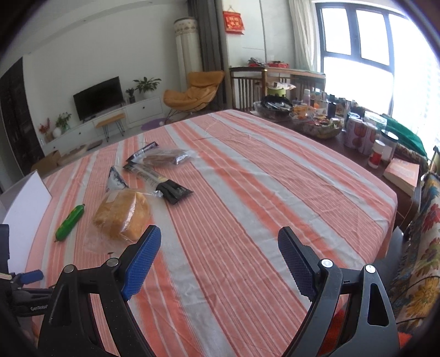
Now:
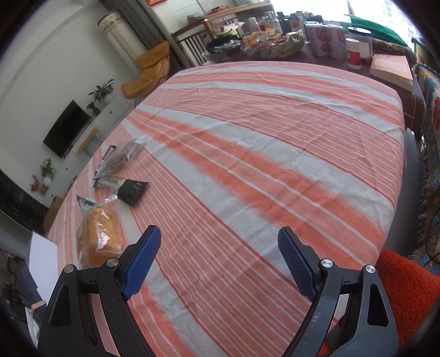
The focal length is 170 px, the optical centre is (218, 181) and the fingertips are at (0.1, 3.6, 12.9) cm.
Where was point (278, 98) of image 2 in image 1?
[310, 174]
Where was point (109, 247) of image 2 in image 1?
[131, 234]
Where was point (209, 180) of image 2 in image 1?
[249, 211]
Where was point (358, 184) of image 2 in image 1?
[347, 246]
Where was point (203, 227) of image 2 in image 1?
[237, 242]
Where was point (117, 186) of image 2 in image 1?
[157, 180]
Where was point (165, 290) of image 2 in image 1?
[187, 280]
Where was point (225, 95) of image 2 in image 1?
[271, 153]
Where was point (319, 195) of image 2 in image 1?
[321, 246]
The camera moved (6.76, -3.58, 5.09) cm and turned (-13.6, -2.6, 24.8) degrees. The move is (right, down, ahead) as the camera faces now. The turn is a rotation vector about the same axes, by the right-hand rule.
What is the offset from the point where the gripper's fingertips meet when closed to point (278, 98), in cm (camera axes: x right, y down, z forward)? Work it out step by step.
Match in image 1: (310, 174)
Lens distortion: too large to triangulate
Estimated depth ≈ 21.6 cm
Right of the camera ≈ 8.8 cm
Down from the camera ≈ -12.1 cm
From the fingertips = (right, down, depth) − fingertips = (8.8, -12.1, 21.6) − (0.1, 3.6, 12.9) = (8.7, -15.7, 8.7) cm
Is that point where the fingertips would close? no
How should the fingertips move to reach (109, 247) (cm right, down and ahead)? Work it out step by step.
Match in image 1: (131, 234)
Lens distortion: too large to triangulate
Estimated depth ≈ 17.3 cm
Right of the camera ≈ -14.0 cm
Down from the camera ≈ 8.5 cm
From the fingertips = (right, down, depth) − fingertips = (-14.0, 8.5, 17.3) − (0.1, 3.6, 12.9) = (-14.1, 4.9, 4.4) cm
Is that point where the fingertips would close? no
